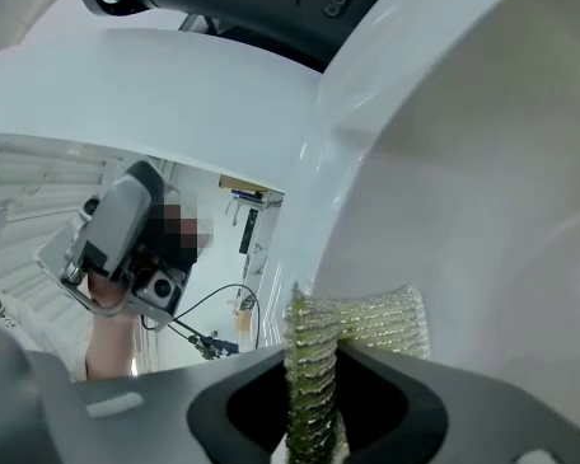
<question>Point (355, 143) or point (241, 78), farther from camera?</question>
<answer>Point (241, 78).</answer>
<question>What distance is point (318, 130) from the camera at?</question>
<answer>27.5 cm.</answer>
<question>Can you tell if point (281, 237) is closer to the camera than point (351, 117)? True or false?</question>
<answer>False.</answer>
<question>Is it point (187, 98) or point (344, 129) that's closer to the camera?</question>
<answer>Point (344, 129).</answer>
